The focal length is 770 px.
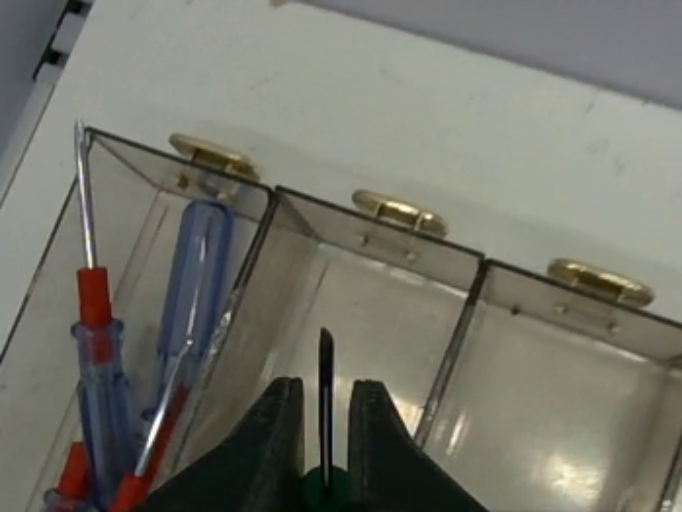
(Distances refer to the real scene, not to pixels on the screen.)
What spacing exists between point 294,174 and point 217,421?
112 millimetres

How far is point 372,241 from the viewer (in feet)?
0.980

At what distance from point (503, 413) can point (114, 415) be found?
15.6 centimetres

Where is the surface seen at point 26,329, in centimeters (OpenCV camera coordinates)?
(-13.6, 3.2, 33.0)

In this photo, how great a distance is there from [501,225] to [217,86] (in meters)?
0.147

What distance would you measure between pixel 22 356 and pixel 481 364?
20.2 cm

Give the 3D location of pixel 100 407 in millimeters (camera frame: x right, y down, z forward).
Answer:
(-97, 61, 305)

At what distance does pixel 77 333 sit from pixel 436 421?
14.7 centimetres

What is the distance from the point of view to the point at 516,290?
274 millimetres

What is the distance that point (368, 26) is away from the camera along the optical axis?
35.3 centimetres

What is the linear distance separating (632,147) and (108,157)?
0.710 ft

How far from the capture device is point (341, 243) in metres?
0.321

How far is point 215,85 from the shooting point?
0.363 m

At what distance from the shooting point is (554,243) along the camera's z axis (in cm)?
31.2

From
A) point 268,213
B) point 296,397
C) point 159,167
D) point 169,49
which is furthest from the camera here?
point 169,49

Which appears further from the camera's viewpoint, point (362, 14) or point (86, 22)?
point (86, 22)

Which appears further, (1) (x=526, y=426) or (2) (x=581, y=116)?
(2) (x=581, y=116)

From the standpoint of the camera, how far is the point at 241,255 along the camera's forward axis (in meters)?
0.332

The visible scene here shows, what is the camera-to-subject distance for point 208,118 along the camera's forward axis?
0.359 meters

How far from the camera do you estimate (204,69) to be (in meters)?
0.366

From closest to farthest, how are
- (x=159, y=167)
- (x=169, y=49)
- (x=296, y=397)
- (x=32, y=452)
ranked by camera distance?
(x=296, y=397) → (x=159, y=167) → (x=32, y=452) → (x=169, y=49)

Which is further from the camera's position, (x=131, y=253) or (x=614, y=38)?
(x=131, y=253)

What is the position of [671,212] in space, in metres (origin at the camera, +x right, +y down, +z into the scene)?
(0.133, -0.018, 0.305)
